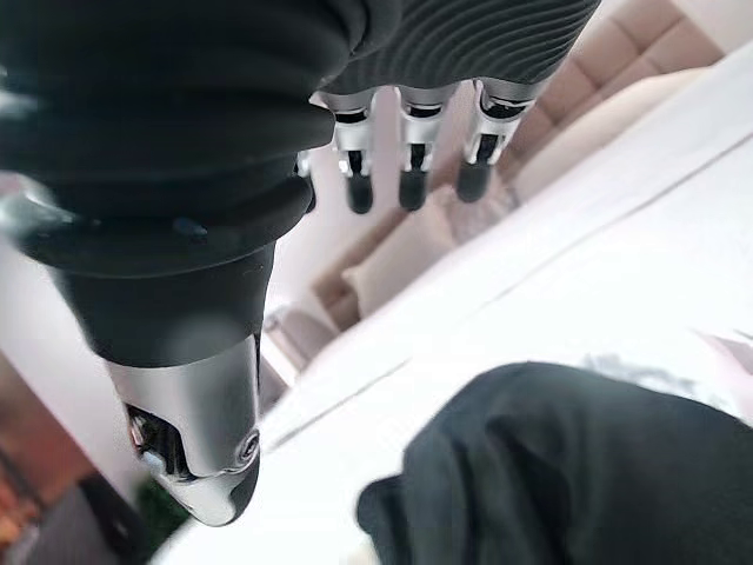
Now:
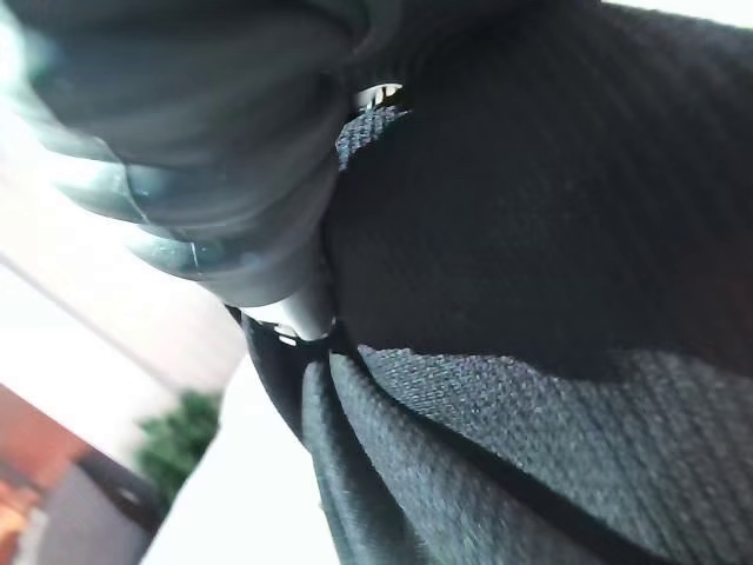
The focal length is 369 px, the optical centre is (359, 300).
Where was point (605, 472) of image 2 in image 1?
out of view
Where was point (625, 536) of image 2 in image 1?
out of view
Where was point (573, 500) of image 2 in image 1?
out of view
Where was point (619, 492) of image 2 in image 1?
out of view
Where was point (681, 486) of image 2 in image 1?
out of view
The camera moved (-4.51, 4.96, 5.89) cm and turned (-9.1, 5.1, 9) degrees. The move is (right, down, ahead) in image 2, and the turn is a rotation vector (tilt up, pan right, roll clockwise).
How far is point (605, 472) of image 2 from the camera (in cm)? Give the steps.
Same point in image 1: out of view, so can't triangulate
Depth ≈ 5.9 cm
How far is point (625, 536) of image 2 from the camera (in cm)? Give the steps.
Same point in image 1: out of view, so can't triangulate
Depth ≈ 5.6 cm
